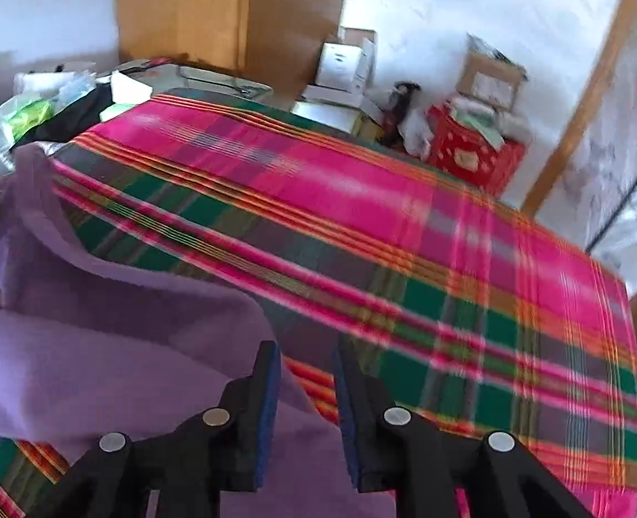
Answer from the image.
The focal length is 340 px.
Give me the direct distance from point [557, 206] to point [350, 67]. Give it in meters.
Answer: 1.090 m
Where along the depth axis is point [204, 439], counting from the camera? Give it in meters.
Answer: 0.067 m
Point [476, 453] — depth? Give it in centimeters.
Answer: 6.7 cm
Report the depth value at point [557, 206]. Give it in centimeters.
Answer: 127.4 cm
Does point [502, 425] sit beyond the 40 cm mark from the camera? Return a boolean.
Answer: False
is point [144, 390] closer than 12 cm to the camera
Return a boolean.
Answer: False
